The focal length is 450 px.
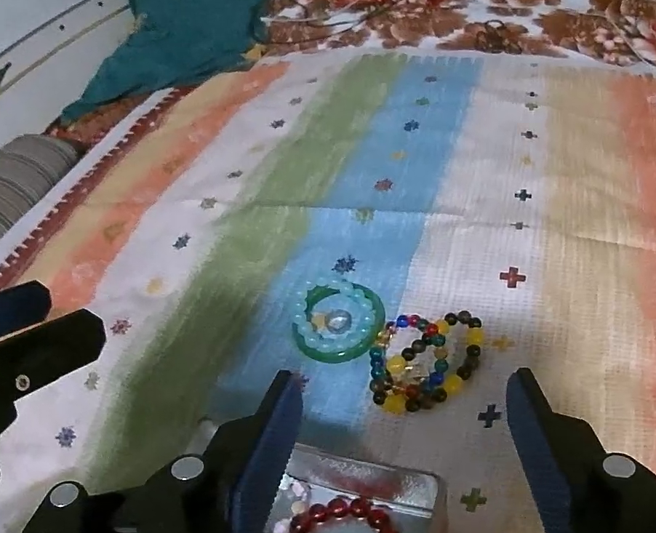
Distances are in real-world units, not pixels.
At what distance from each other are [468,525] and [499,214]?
268 millimetres

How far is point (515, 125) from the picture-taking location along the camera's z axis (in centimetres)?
47.5

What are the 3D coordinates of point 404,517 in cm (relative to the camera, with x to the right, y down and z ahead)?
(3.9, 14.5, 22.7)

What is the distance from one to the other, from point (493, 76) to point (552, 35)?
0.651ft

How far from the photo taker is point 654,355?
9.85 inches

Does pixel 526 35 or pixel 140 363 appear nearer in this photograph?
pixel 140 363

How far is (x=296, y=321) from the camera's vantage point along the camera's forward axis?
35.3 cm

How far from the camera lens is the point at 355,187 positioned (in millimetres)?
459

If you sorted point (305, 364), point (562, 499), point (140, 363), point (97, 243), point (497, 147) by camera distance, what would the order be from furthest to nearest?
point (97, 243), point (497, 147), point (140, 363), point (305, 364), point (562, 499)

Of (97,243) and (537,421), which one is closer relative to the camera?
(537,421)

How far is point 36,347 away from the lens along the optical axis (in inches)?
4.53

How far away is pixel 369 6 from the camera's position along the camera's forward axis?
2.753 feet

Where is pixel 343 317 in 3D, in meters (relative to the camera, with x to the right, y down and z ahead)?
(0.012, 0.040, 0.349)

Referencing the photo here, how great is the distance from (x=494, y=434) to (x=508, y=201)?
22.8 centimetres

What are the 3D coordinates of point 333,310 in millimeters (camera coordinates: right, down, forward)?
(4, 34, 355)

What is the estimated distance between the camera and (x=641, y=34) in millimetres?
572

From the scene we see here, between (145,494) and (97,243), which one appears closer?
(145,494)

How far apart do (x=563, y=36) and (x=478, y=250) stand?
542mm

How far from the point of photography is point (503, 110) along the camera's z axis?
503 mm

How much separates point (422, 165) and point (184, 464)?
1.384 feet

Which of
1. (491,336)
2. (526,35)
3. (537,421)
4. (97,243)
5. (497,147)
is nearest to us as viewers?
(537,421)

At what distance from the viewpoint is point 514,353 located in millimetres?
284

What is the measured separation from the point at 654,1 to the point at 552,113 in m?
0.496
